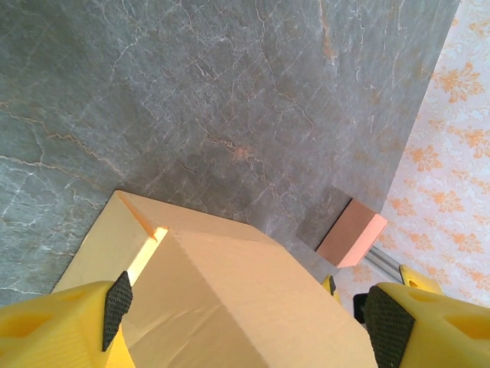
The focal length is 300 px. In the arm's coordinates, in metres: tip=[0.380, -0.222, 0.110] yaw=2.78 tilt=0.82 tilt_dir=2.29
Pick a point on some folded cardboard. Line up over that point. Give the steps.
Folded cardboard: at (230, 299)
Spot straight below the gripper: (106, 153)
Gap right in the picture: about 0.002 m
Gap up in the picture: about -0.027 m
Picture right, in the arm's axes = (cos(yaw), sin(yaw)) = (cos(2.78), sin(2.78)) = (-0.935, 0.354)
Picture up, in the arm's axes = (-sin(yaw), cos(yaw)) = (-0.354, -0.935)
Move = gap right * picture right + gap up * picture up = 0.002 * (-0.935, 0.354) + (-0.027) * (-0.354, -0.935) = (0.008, 0.026) m
New position = tip + move = (0.380, -0.222) + (0.008, 0.026) = (0.388, -0.196) m
Length of the move = sqrt(0.008^2 + 0.026^2) = 0.027 m
Lined up already (within 0.02 m)? 0.027 >= 0.02, so no
